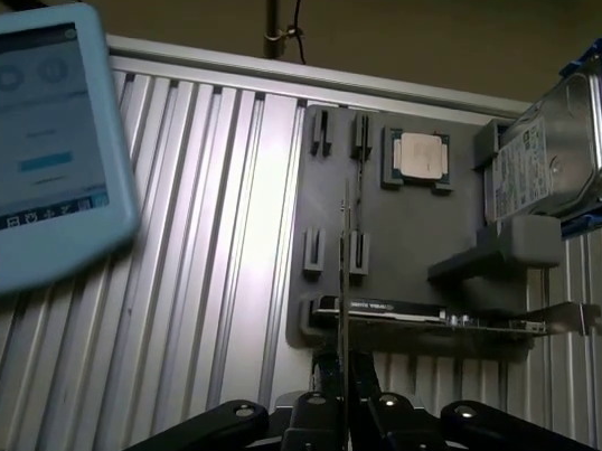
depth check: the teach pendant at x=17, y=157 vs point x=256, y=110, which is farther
point x=256, y=110
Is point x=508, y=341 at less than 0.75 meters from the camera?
yes
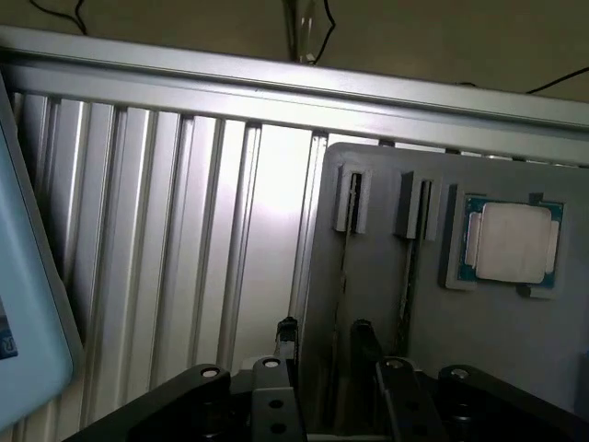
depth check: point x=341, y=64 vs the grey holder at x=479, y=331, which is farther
point x=341, y=64
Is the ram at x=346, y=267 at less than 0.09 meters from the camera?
no
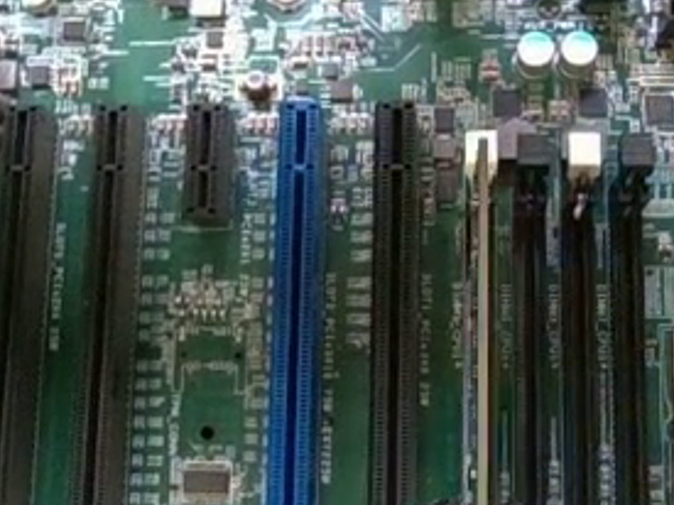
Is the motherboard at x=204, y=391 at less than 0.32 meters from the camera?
yes
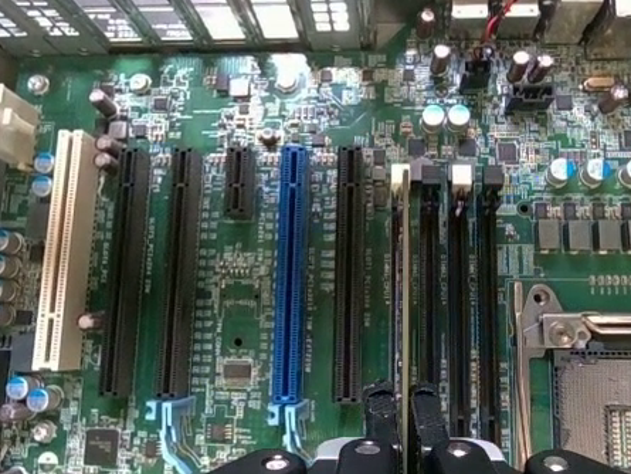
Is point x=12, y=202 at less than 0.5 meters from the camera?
yes
